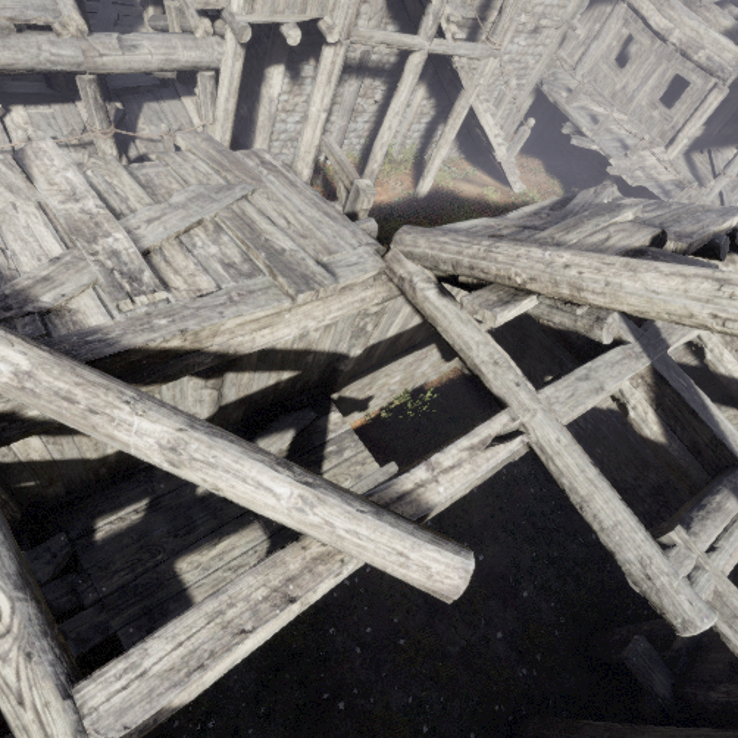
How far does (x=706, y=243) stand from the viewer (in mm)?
5735

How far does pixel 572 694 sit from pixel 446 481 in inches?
305

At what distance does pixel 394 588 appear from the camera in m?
8.89

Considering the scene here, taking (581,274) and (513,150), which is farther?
(513,150)

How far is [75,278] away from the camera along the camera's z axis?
13.5 feet

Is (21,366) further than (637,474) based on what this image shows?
No

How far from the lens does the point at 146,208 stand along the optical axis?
196 inches

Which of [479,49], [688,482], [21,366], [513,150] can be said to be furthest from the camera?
[513,150]

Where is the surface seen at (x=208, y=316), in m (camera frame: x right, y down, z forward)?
(-1.51, -0.48, 4.36)

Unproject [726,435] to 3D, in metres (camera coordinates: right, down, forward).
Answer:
(4.21, 0.81, 5.74)

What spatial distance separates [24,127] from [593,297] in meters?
12.1

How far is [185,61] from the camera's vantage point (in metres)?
9.78

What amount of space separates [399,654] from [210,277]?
7.39 metres

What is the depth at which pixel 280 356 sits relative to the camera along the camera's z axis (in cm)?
597

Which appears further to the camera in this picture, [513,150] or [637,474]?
[513,150]

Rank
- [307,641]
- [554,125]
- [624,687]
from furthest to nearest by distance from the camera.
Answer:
[554,125] → [624,687] → [307,641]

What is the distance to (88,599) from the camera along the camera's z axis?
5.20 metres

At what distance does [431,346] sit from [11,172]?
7.09m

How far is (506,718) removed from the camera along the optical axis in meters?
8.21

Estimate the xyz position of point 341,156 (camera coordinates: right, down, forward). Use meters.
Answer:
(-0.48, -3.54, 8.18)

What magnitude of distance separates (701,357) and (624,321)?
8.75 ft

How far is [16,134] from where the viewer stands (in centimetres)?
918

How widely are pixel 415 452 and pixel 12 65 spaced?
1052 cm
